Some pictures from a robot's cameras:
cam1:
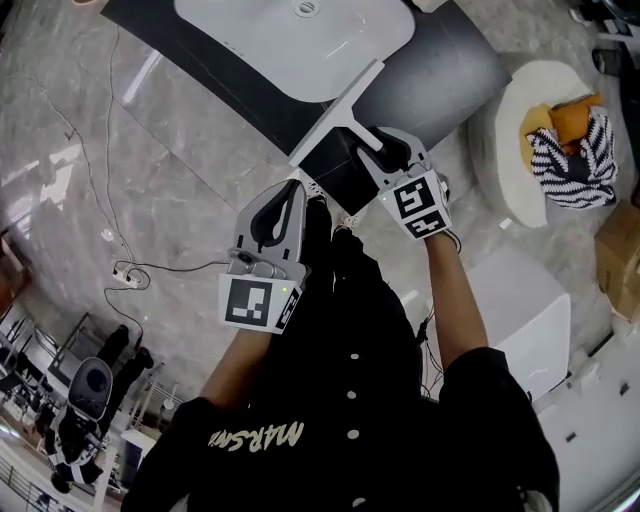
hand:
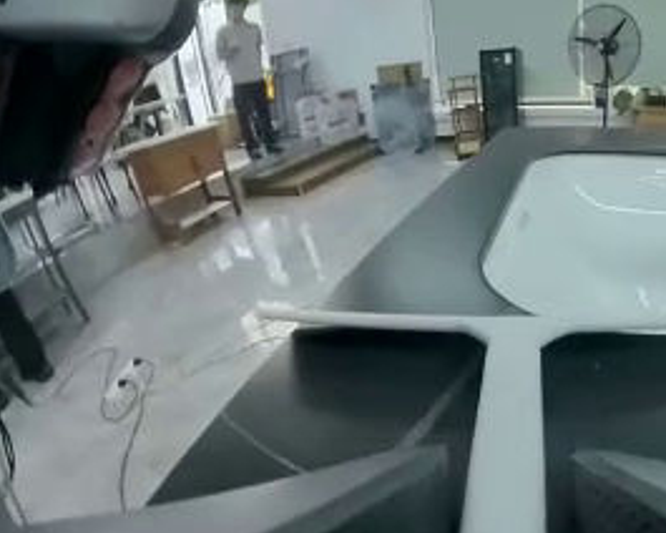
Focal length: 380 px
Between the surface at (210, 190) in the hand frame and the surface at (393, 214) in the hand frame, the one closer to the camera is the surface at (393, 214) in the hand frame.
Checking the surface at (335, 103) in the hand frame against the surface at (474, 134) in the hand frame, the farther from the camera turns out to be the surface at (335, 103) in the hand frame.
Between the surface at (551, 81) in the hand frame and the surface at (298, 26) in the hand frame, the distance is 11 ft.
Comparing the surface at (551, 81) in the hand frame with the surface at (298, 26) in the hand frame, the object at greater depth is the surface at (298, 26) in the hand frame.
